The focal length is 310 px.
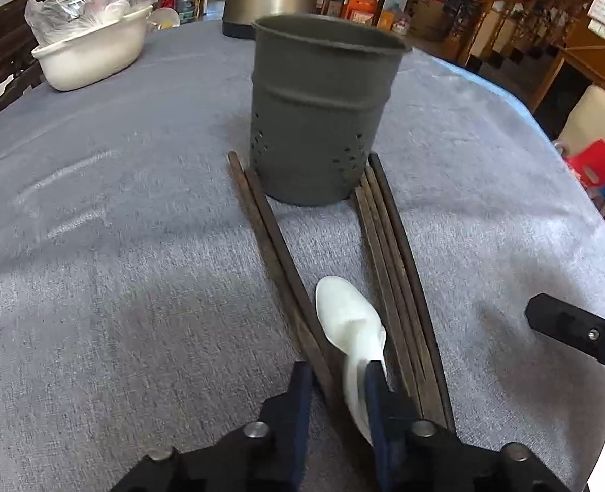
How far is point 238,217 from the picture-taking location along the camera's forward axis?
0.174 metres

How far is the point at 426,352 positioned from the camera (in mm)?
133

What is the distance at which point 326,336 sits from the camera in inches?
5.32

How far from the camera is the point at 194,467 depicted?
6.1 centimetres

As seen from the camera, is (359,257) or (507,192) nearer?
(359,257)

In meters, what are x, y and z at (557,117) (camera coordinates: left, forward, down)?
(-1.722, 1.499, -0.996)

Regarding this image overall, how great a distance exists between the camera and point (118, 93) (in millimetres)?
275

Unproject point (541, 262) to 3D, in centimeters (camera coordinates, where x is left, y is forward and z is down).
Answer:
(-18.3, 18.8, 0.7)

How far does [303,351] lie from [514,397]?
0.120 metres

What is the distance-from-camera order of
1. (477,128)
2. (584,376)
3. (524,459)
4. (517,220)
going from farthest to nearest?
(477,128), (517,220), (584,376), (524,459)

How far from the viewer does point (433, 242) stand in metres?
0.181

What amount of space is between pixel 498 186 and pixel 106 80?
0.463 meters

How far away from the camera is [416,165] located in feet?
0.757

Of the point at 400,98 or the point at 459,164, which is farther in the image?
the point at 400,98

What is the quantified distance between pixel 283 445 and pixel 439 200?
0.634 ft

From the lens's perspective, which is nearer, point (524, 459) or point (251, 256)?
point (524, 459)

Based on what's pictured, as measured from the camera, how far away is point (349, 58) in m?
0.110

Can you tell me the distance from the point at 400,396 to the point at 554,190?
314 mm

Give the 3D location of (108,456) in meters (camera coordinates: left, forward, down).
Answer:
(0.086, 0.089, 0.083)

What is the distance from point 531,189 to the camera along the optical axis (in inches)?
9.70

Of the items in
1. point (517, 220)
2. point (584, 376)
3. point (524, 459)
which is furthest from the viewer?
point (517, 220)

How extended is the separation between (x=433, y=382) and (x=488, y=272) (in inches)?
3.53

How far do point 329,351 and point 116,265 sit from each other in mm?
120
